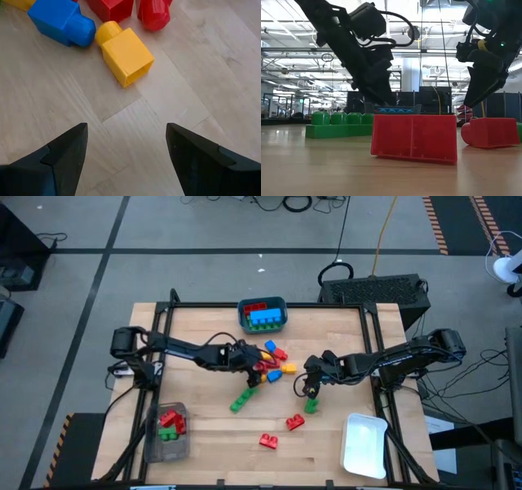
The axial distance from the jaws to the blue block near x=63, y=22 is seventy-eight millimetres.
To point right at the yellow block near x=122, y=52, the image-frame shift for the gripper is up.
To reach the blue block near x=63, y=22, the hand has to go left.
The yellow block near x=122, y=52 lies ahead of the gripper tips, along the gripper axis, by sixty-one millimetres.
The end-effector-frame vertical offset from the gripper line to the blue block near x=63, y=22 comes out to sixty-five millimetres up.
